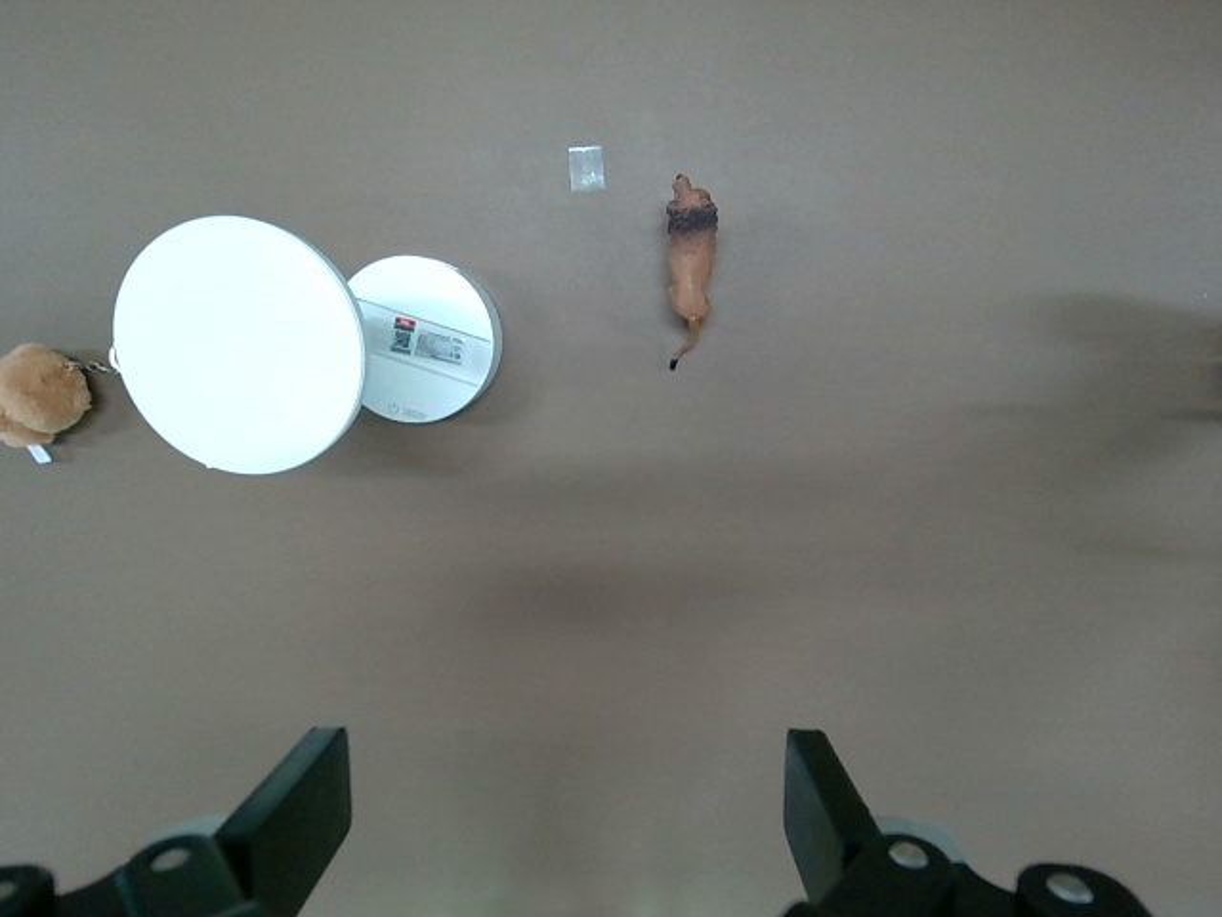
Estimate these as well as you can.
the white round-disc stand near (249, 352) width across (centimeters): 10.1
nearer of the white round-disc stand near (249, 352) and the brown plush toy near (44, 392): white round-disc stand
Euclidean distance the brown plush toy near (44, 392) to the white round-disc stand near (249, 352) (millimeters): 316
